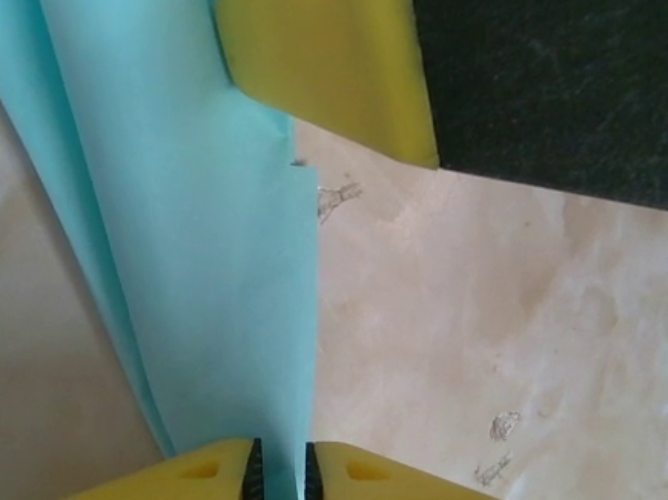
### Please verify whether the lens is less than 200mm from the spot at x=148, y=381. True or false?
True

### How far back from the lens is the spot at x=158, y=121 in mm? Just the number.
86

### Tell me the distance from the viewpoint to the spot at x=152, y=192. In mm, please. Just the number.
86

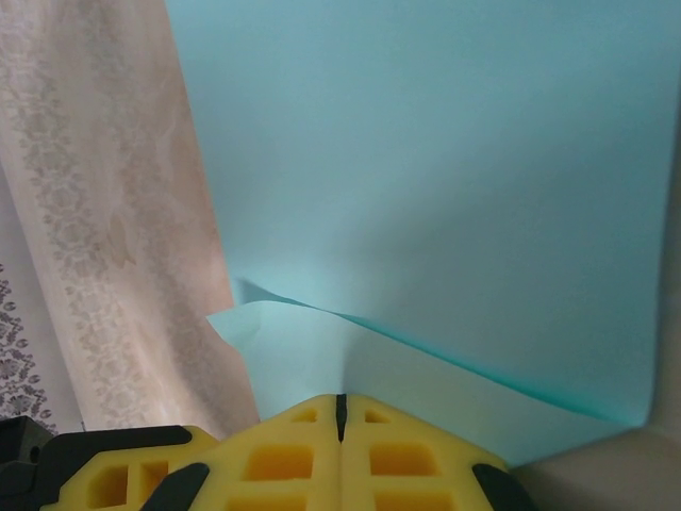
### Please verify whether the lens is less than 20mm from the spot at x=577, y=120. True or false?
False

### How far back from the lens is the spot at x=299, y=165 in mm? Just the number.
87

### Tell me the distance from the viewpoint to the spot at x=293, y=261. In mm, please. Just the number.
96

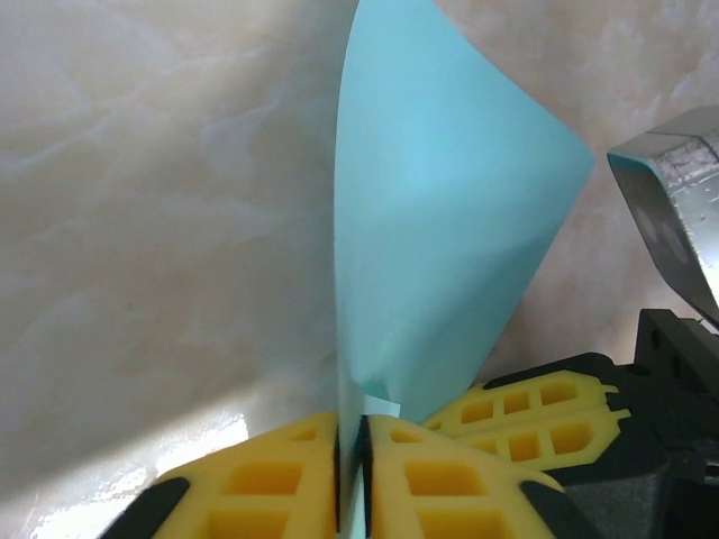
### Please verify whether the lens is less than 50mm from the spot at x=680, y=407. True or false?
False

### How far back from the lens is the spot at x=105, y=202 in mm? Just the number.
94

### Tell me the distance from the viewpoint to the spot at x=661, y=270. In mm, please. Just the number.
117

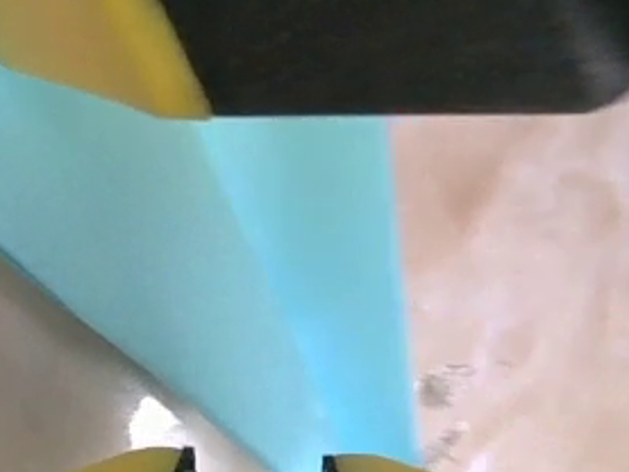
### Please verify whether the lens is less than 55mm from the spot at x=232, y=153. True or false?
False

### How far back from the lens is the spot at x=126, y=162 in mm? Just the number.
116

### Tell me the distance from the viewpoint to the spot at x=73, y=200. In mm, please. Just the number.
112

